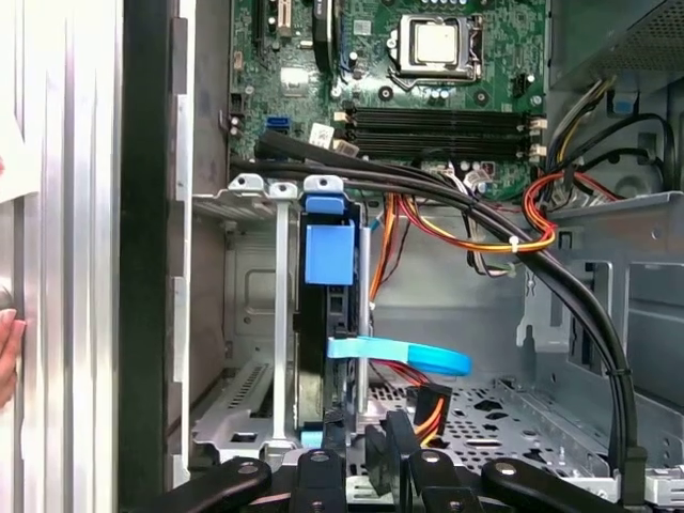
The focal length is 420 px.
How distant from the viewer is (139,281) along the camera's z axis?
170 mm

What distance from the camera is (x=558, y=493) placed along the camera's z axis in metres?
0.095

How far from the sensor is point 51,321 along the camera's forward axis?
343 mm

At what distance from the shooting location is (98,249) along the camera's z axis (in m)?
0.342

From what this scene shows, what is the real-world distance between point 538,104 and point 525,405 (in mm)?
228

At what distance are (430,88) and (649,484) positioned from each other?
0.284 meters

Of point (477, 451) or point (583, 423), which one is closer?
point (477, 451)

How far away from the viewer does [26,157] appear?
1.109ft

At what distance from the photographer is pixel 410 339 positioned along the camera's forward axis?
1.146 feet

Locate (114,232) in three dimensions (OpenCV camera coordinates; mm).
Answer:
(-185, -24, 342)

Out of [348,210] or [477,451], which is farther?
[477,451]

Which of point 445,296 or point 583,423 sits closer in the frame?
point 583,423

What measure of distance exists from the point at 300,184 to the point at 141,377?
148 millimetres

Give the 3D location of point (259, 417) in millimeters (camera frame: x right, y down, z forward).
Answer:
(-45, 83, 226)

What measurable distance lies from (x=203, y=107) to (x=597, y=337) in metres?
0.268

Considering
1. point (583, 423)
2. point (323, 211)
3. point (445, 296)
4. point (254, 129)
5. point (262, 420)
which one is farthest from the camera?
point (445, 296)

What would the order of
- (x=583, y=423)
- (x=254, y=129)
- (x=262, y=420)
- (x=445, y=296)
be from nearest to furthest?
1. (x=262, y=420)
2. (x=583, y=423)
3. (x=254, y=129)
4. (x=445, y=296)

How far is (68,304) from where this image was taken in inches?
13.49

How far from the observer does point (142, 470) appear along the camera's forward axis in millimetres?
172

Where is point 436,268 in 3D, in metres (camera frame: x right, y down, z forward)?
(0.078, 0.006, 0.350)

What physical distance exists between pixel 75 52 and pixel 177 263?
0.904ft

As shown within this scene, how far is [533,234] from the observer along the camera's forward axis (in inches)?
12.62

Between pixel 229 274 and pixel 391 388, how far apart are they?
0.521 feet
